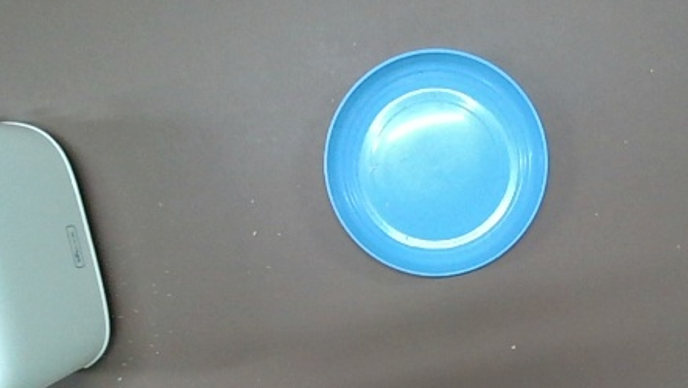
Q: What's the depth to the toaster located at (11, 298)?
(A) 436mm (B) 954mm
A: A
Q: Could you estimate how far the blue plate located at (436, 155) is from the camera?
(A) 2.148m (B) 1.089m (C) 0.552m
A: C
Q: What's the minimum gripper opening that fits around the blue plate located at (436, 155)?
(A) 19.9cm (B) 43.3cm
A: A
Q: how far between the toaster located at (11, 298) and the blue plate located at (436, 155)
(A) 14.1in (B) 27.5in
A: A
